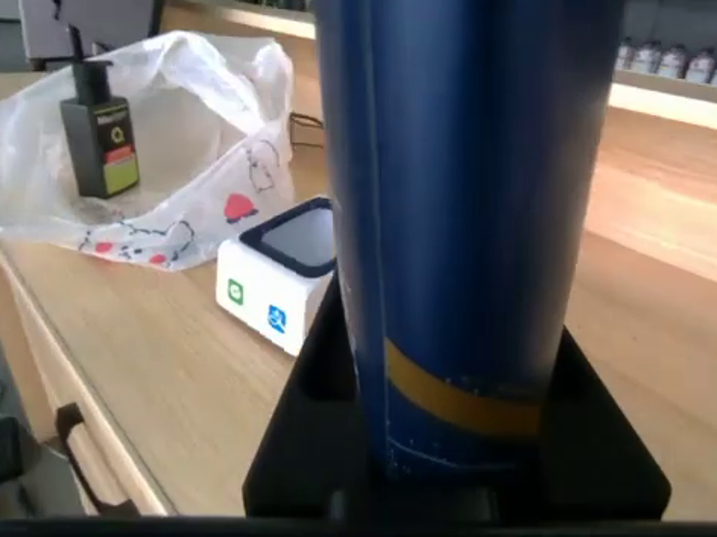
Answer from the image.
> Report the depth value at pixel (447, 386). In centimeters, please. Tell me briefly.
6.1 centimeters, roughly.
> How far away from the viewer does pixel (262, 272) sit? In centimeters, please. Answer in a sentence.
It's roughly 34.4 centimeters from the lens.
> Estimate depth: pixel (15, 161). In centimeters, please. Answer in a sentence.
Its depth is about 47.6 centimeters.
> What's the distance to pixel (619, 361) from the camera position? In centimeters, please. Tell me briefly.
Somewhere near 35.8 centimeters.
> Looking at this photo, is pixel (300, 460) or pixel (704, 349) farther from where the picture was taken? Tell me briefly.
Farther: pixel (704, 349)
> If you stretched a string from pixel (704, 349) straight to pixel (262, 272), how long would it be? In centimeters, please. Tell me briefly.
Approximately 34.6 centimeters.
